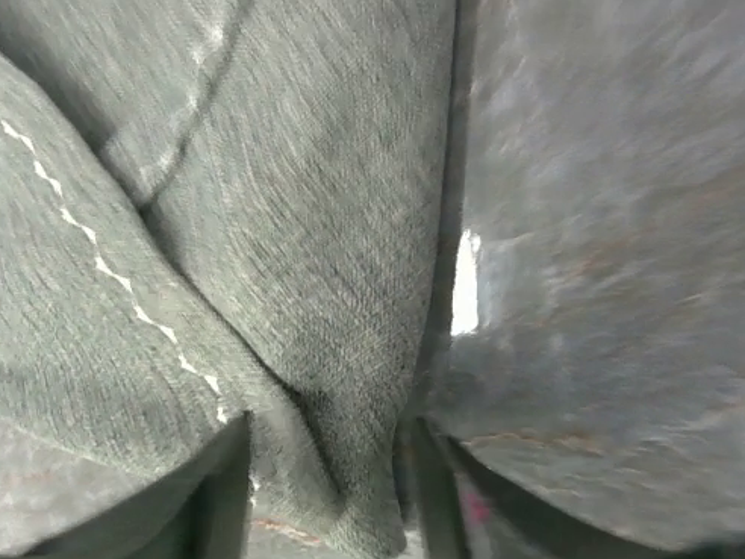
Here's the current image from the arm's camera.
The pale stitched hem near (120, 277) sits 3.7 inches from the gripper's fingertips.
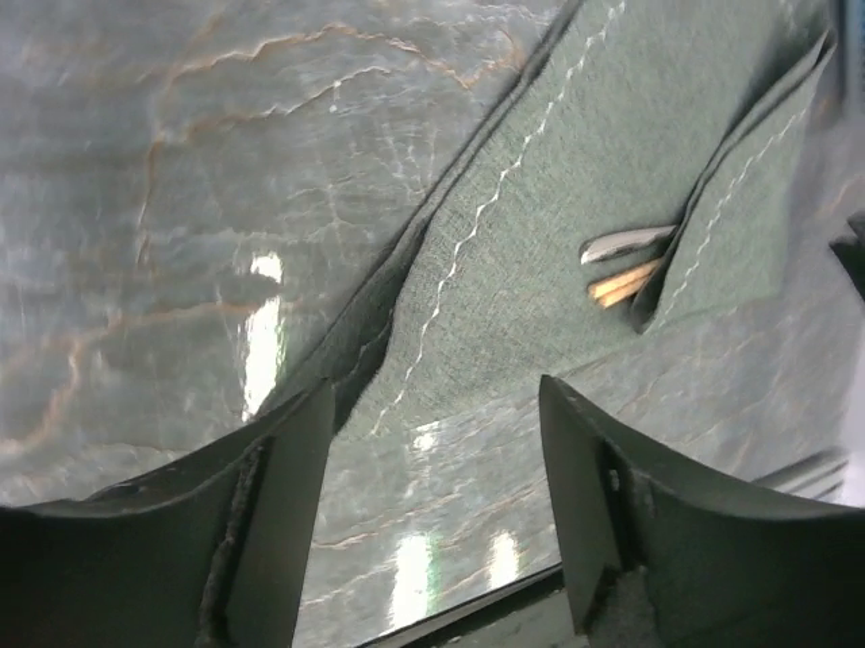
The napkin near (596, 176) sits 8.6 inches from the gripper's fingertips.
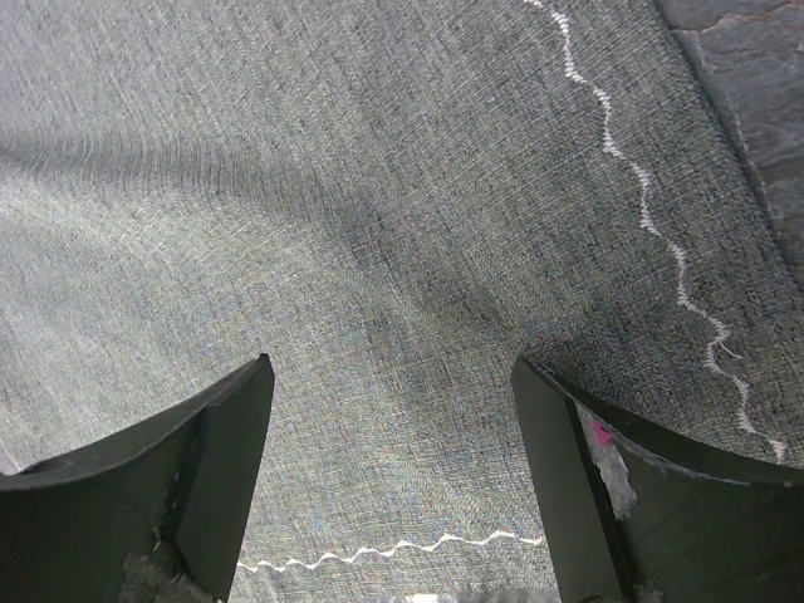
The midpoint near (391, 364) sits 1.1 inches from the gripper's fingertips.
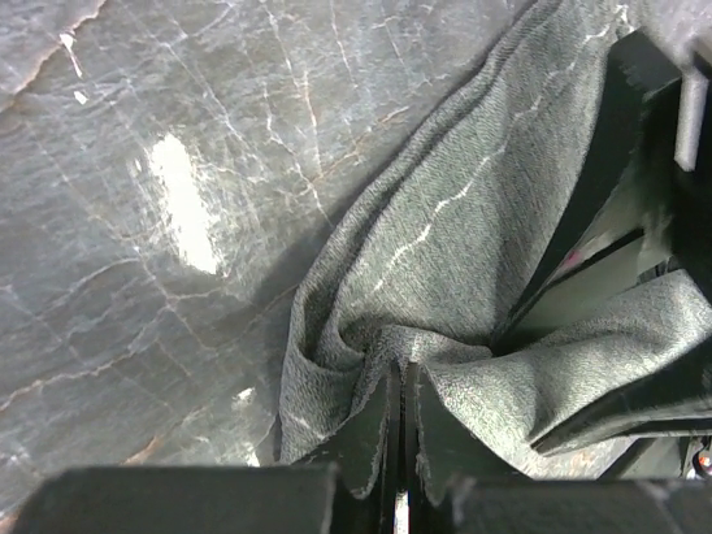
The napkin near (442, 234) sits 2.1 inches from the gripper's fingertips.
